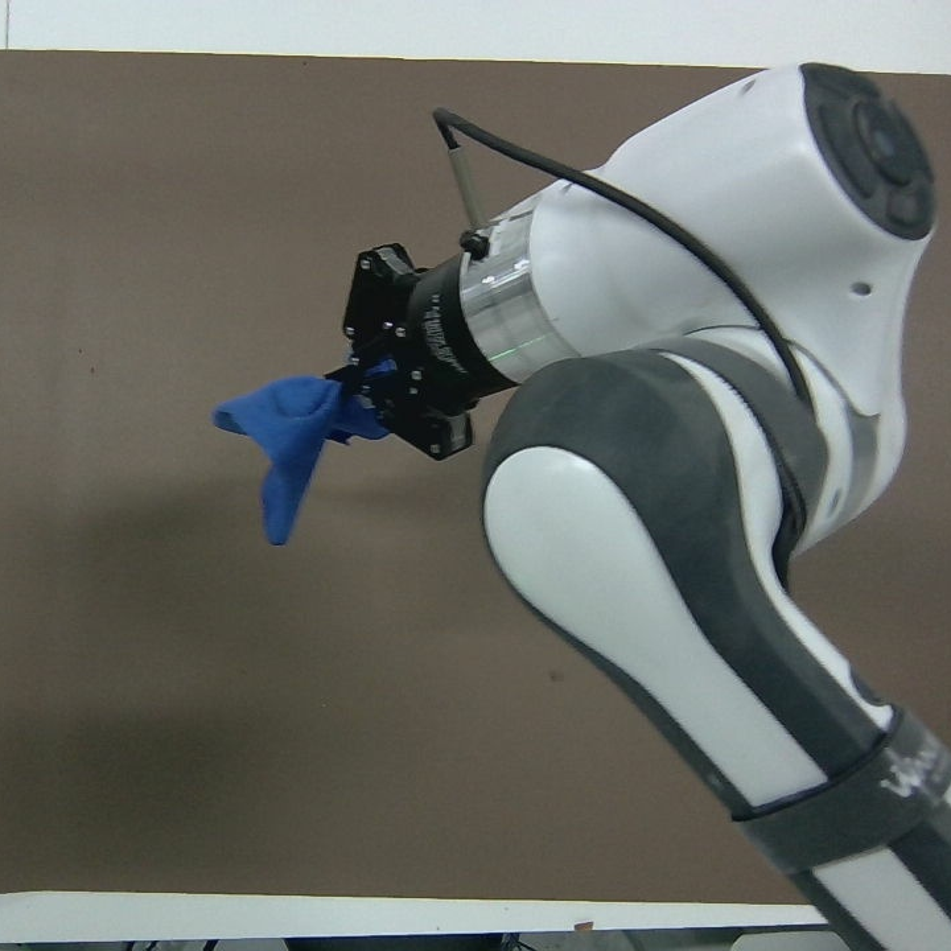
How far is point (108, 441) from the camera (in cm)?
85.1
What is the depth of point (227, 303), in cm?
87.3
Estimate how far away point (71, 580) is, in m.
0.844
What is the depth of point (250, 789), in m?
0.826
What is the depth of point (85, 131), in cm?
88.1
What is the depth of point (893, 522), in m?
0.849
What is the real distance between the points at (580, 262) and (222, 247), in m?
0.584
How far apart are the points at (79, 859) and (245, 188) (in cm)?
64.7
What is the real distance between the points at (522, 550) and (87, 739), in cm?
65.9
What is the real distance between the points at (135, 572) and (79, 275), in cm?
29.3
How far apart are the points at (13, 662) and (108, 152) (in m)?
0.498
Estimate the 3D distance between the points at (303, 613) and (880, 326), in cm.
61.3
